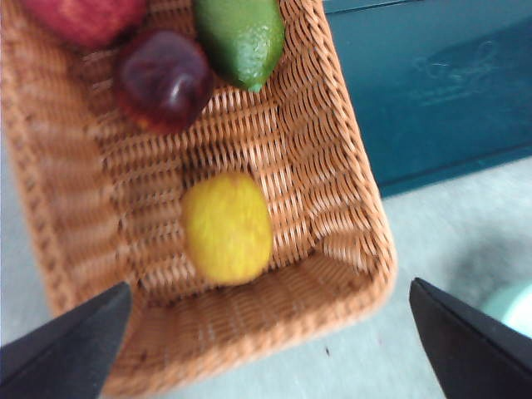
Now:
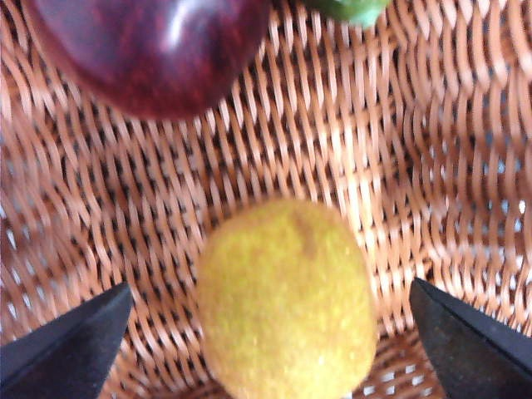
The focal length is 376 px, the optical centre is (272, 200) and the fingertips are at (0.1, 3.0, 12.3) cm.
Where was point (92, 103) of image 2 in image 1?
[122, 133]
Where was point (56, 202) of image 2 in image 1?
[100, 184]
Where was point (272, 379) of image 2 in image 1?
[221, 251]
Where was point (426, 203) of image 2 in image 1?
[302, 184]
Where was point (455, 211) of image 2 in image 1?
[315, 183]
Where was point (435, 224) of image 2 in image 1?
[307, 194]
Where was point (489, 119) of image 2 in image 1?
[322, 131]
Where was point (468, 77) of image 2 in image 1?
[312, 114]
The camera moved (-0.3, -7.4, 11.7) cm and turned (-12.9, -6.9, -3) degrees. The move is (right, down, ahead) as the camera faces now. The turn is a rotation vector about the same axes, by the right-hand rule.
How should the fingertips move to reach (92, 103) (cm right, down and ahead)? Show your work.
Match in image 1: (122, 133)
Lens distortion: small
With the camera's turn undone = (122, 133) rotated by (12.9, 6.9, 3) degrees = (170, 38)
Parallax in x = 170 − 92 = 78 px
Pixels from centre = 170 − 272 = -102 px
Depth = (focal length × move right − pixels from centre × move ahead) / parallax = (376 × (-0.3) − (-102) × 11.7) / 78 = (-112.8 − (-1193.4)) / 78 = 1080.6 / 78 = 13.9 cm
Right of the camera = (x − centre x) × depth / focal length = (92 − 272) × 13.9 / 376 = -6.7 cm
Down from the camera = (y − centre y) × depth / focal length = (103 − 200) × 13.9 / 376 = -3.6 cm
Offset = (right, down, depth) − fingertips = (-6.7, -3.6, 13.9) − (0.1, 3.0, 12.3) = (-6.8, -6.6, 1.6) cm
Between the fingers? no
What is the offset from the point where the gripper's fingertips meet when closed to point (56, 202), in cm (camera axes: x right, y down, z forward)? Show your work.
Match in image 1: (100, 184)
Lens distortion: small
With the camera's turn undone = (100, 184) rotated by (12.9, 6.9, 3) degrees = (150, 92)
Parallax in y = 92 − 202 = -110 px
Pixels from centre = 92 − 200 = -108 px
Depth = (focal length × move down − pixels from centre × move ahead) / parallax = (376 × (-7.4) − (-108) × 11.7) / (-110) = (-2782.4 − (-1263.6)) / (-110) = -1518.8 / (-110) = 13.8 cm
Right of the camera = (x − centre x) × depth / focal length = (56 − 272) × 13.8 / 376 = -7.9 cm
Down from the camera = (y − centre y) × depth / focal length = (202 − 200) × 13.8 / 376 = 0.1 cm
Offset = (right, down, depth) − fingertips = (-7.9, 0.1, 13.8) − (0.1, 3.0, 12.3) = (-8.0, -2.9, 1.5) cm
Between the fingers? no
